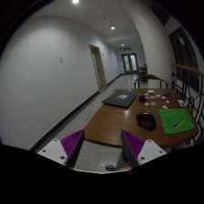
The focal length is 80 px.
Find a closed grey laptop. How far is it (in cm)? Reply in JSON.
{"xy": [120, 100], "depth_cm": 61.0}
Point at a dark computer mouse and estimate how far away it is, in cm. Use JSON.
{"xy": [146, 119], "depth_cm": 30.5}
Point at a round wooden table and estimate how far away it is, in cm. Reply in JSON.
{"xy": [114, 127], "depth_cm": 37.2}
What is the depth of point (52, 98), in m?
1.434
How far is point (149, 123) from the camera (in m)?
0.293
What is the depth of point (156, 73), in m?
1.347
